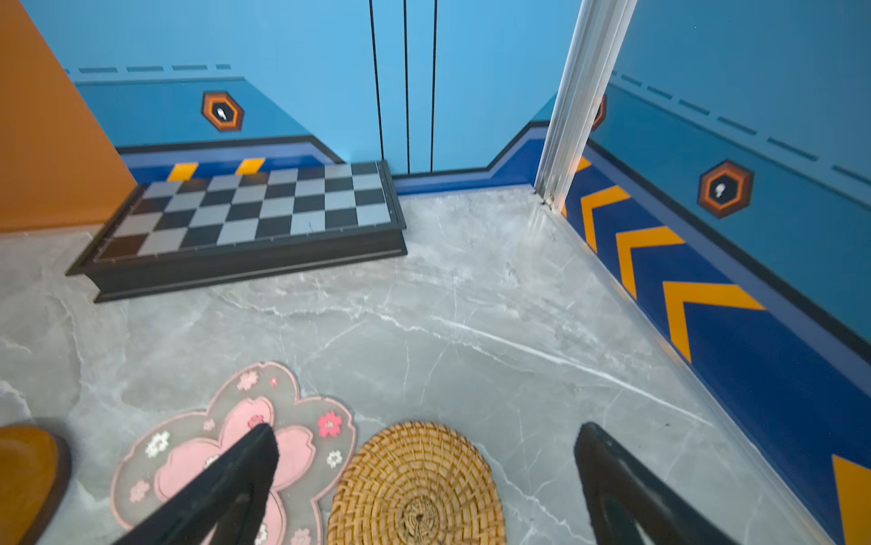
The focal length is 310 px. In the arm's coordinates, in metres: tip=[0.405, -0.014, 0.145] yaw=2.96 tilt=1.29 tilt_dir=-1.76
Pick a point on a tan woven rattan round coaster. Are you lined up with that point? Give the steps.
Tan woven rattan round coaster: at (415, 492)
Spot straight below the gripper: (420, 525)
Offset right in the image ≈ -0.003 m
Offset up in the image ≈ 0.016 m
Image right, in the arm's axes = (cos(yaw), sin(yaw)) = (cos(2.96), sin(2.96)) = (-0.984, 0.181)
Image up, in the arm's axes = (-sin(yaw), cos(yaw)) = (-0.181, -0.984)
Move = offset right × image right + offset up × image up = -0.003 × (-0.984, 0.181) + 0.016 × (-0.181, -0.984) = (0.000, -0.016) m
New position = tip + move = (0.405, -0.014) + (0.000, -0.016) = (0.405, -0.030) m
Distance to move = √(0.000² + (-0.016)²) = 0.016 m
Lined up (within 0.02 m)? 0.016 < 0.02, so yes
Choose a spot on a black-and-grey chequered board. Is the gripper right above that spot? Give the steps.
Black-and-grey chequered board: at (201, 212)
Spot straight below the gripper: (420, 525)
Offset right in the image ≈ -0.248 m
Offset up in the image ≈ 0.259 m
Image right, in the arm's axes = (cos(yaw), sin(yaw)) = (cos(2.96), sin(2.96)) = (-0.984, 0.181)
Image up, in the arm's axes = (-sin(yaw), cos(yaw)) = (-0.181, -0.984)
Move = offset right × image right + offset up × image up = -0.248 × (-0.984, 0.181) + 0.259 × (-0.181, -0.984) = (0.197, -0.300) m
New position = tip + move = (0.405, -0.014) + (0.197, -0.300) = (0.602, -0.314) m
Distance to move = √(0.197² + (-0.300)²) = 0.359 m
Lined up (within 0.02 m)? 0.359 ≥ 0.02, so no
